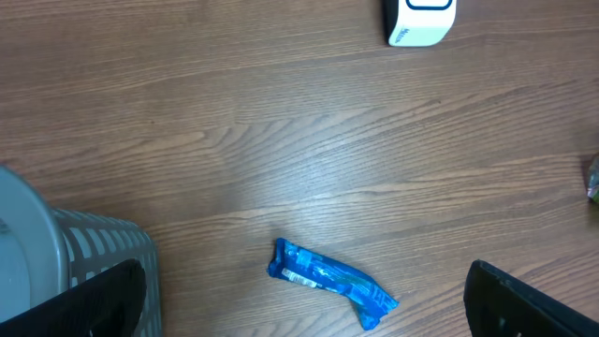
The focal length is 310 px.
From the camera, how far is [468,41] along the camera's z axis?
515 millimetres

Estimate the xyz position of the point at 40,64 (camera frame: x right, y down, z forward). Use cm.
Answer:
(-37.8, -15.3, 43.7)

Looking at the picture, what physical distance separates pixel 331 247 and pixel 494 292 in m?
0.378

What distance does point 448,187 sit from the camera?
1.560 feet

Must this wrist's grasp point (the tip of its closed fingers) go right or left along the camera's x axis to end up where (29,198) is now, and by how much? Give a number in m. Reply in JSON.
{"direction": "left", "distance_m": 0.151}

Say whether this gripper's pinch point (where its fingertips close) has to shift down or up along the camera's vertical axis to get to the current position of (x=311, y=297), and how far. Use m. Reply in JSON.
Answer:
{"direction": "down", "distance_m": 0.149}

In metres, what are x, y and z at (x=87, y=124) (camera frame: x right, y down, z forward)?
(-0.307, -0.064, 0.432)

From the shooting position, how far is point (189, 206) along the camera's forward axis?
0.431m

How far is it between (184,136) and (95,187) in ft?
0.460

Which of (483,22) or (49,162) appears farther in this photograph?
(483,22)

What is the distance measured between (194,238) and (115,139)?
0.181m

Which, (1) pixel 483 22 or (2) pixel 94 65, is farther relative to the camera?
(1) pixel 483 22

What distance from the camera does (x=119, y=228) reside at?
0.306 m

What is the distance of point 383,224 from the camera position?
45.7 centimetres

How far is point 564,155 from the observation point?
0.505m

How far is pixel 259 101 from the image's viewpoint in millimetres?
463

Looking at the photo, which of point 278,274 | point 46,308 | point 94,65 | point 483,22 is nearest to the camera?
point 46,308

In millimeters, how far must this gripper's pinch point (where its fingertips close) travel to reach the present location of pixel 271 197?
352

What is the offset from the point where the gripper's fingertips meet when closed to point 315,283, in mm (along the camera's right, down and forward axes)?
(20, 115, 301)

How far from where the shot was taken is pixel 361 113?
477 millimetres

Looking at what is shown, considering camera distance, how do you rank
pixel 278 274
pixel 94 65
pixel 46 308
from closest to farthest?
1. pixel 46 308
2. pixel 278 274
3. pixel 94 65

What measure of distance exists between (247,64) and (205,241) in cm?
27.2

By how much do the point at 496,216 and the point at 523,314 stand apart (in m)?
0.488

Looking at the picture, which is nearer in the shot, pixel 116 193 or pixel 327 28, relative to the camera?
pixel 116 193

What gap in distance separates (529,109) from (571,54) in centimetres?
13.8

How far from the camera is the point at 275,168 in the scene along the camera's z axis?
1.481 ft

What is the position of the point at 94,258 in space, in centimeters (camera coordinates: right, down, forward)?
(-15.3, 6.6, 22.2)
